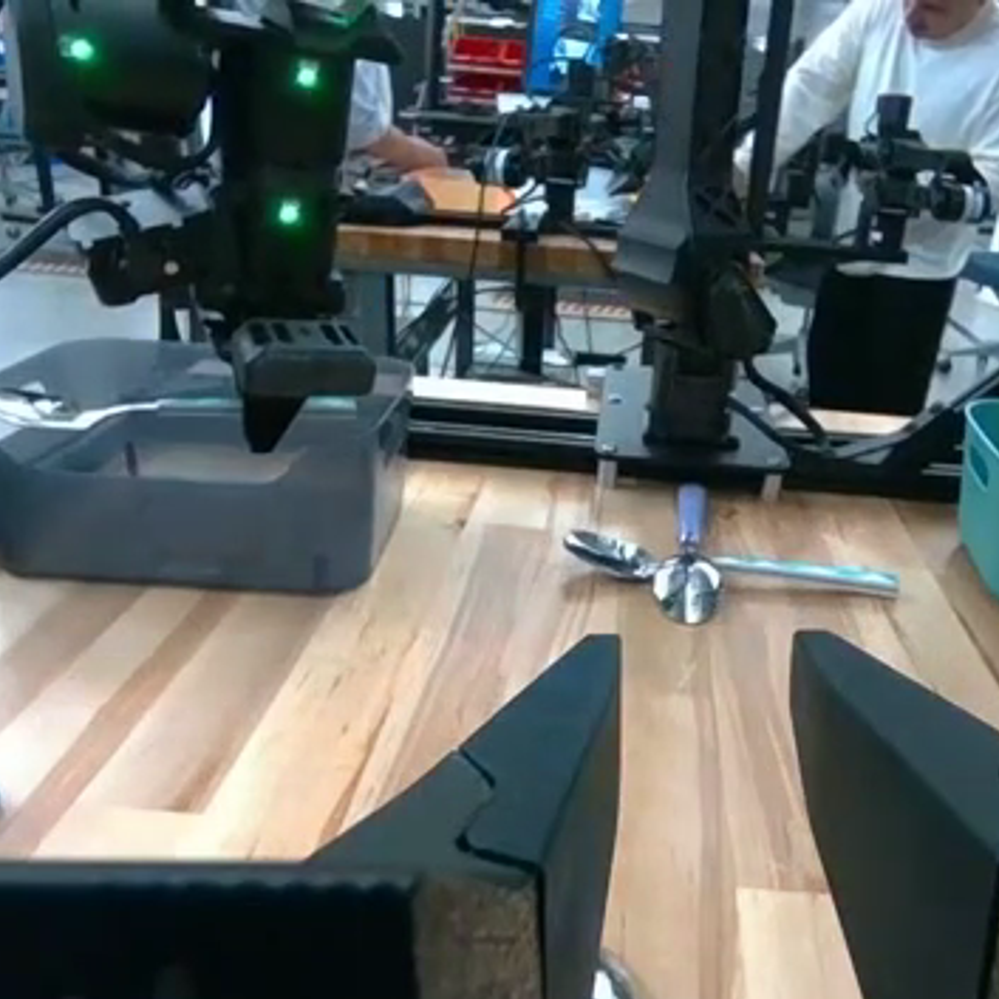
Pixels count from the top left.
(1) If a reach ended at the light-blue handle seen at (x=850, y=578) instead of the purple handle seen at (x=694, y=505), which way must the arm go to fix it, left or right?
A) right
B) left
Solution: B
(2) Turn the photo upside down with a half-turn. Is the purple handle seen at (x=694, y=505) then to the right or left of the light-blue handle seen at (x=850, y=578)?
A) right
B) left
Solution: A
